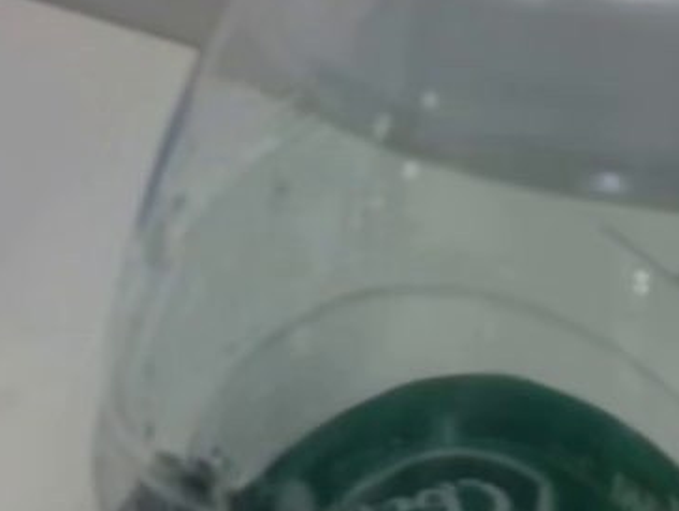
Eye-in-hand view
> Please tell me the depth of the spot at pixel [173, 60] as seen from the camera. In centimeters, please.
35.3 cm.
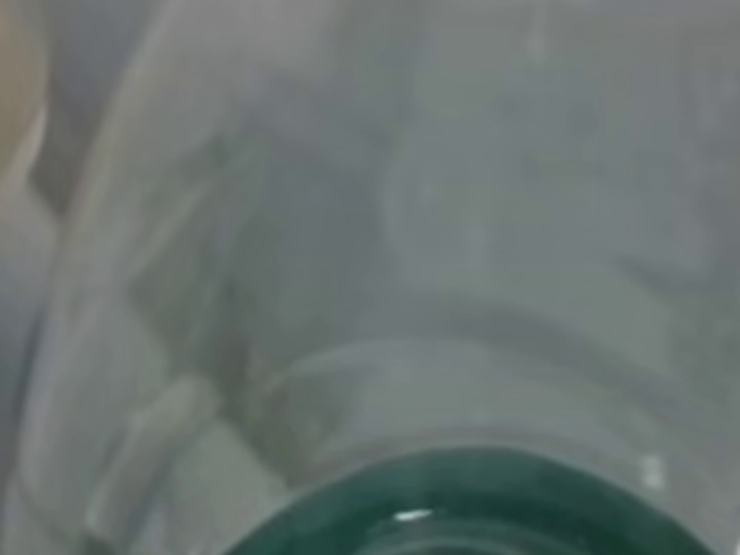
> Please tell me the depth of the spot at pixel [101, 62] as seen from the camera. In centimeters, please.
40.9 cm.
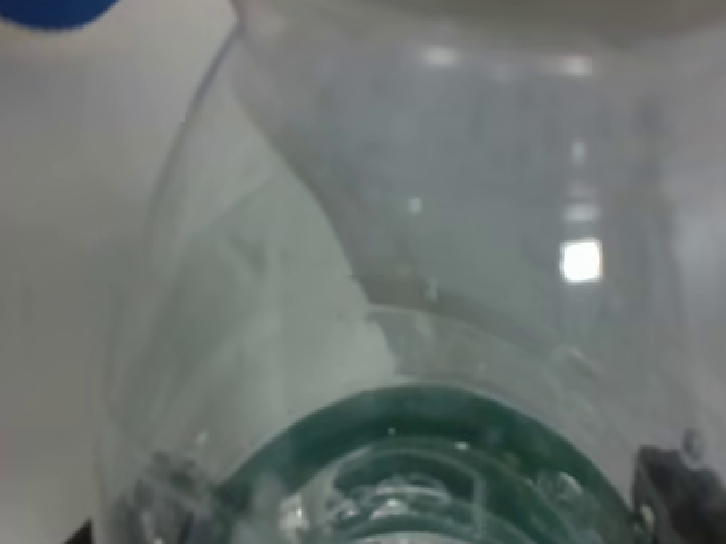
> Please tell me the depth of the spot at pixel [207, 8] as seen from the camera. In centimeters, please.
31.2 cm.
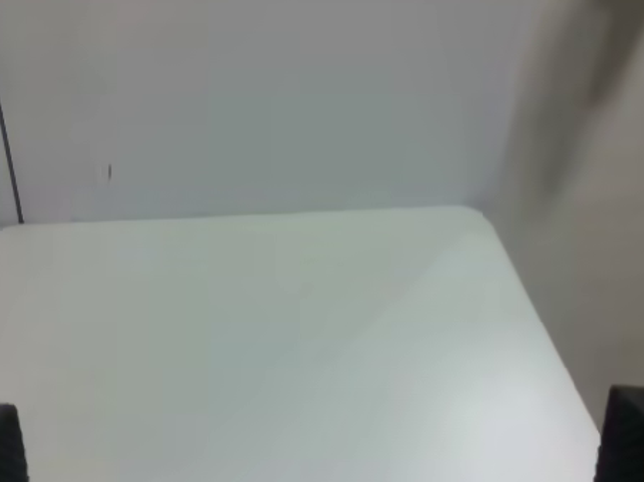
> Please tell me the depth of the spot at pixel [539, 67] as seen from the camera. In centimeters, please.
71.3 cm.
